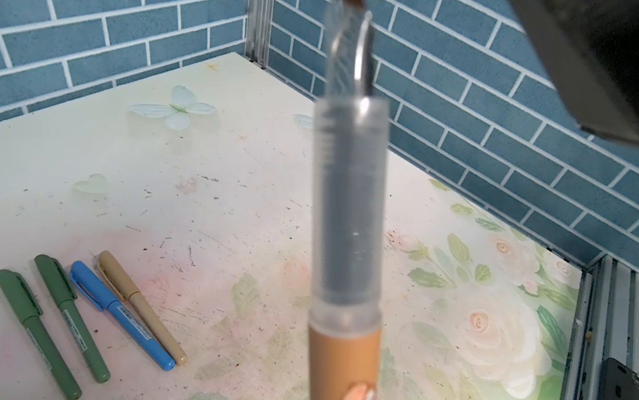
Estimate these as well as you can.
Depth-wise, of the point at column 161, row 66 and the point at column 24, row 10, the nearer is the point at column 24, row 10.
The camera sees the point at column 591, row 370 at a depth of 0.42 m.
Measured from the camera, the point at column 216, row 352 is 0.34 m away.
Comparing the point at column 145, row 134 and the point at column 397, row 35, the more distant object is the point at column 397, row 35.
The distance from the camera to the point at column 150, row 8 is 0.60 m.
